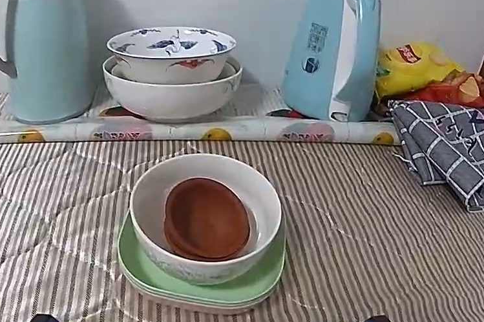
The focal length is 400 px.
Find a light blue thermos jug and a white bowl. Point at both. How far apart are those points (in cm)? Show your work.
Light blue thermos jug: at (47, 66), depth: about 48.1 cm
White bowl: at (255, 191), depth: about 34.7 cm
Offset in the image plane: about 31.6 cm
Depth offset = 48.1 - 34.7 = 13.4 cm
Straight-line distance = sqrt(offset in the image plane^2 + depth offset^2) = sqrt(31.6^2 + 13.4^2) = 34.3 cm
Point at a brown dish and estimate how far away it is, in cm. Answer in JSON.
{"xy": [205, 218], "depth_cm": 33.2}
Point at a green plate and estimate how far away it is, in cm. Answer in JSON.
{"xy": [140, 270], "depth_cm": 32.7}
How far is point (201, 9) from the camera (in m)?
0.588
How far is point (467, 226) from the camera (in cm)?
44.0
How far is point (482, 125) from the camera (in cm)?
51.7
